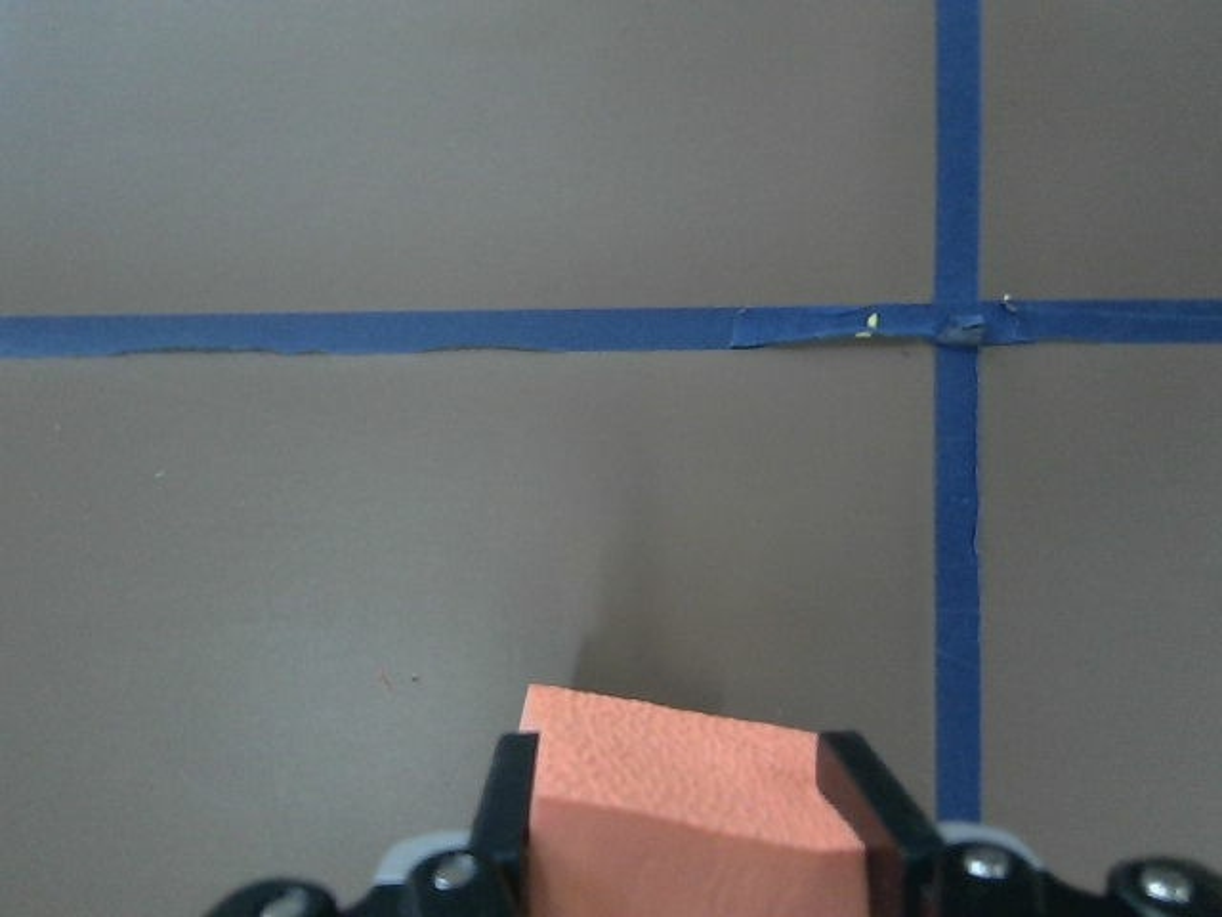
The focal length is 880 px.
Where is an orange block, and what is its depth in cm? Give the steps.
Pixel: (669, 812)
Edge pixels: (533, 801), (825, 801)
Size in pixels = 825 − 533 = 292 px
Physical size ≈ 4.8 cm
Depth = focal length × physical size / size in pixels = 880 × 4.8 / 292 = 14.5 cm
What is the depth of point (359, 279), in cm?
20.4
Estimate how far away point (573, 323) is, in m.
0.201
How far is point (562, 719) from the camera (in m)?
0.165
